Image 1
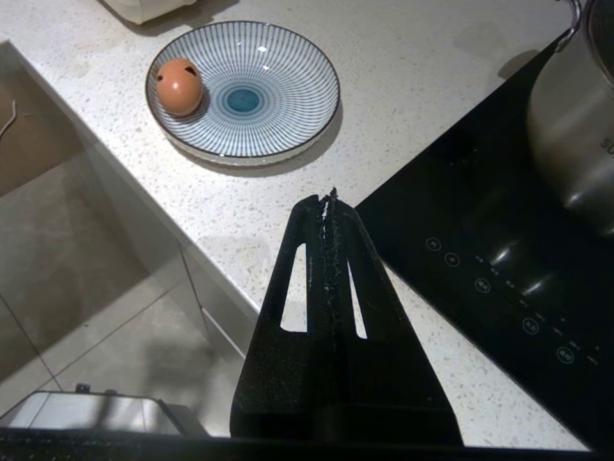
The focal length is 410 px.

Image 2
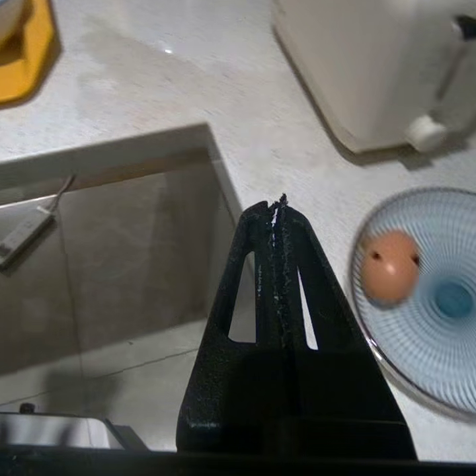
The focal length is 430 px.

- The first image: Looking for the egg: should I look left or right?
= left
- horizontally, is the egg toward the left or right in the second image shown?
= right
